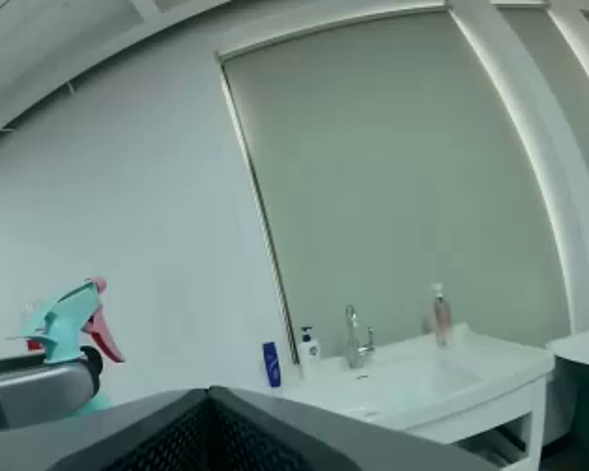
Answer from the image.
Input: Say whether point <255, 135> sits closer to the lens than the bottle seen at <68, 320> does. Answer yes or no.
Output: No.
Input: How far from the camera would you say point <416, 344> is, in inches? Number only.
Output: 46.4
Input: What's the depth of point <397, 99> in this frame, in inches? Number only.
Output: 60.3
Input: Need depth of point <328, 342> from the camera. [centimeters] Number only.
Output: 133.3
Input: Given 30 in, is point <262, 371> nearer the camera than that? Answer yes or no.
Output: No.
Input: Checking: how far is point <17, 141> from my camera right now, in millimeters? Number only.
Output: 1436
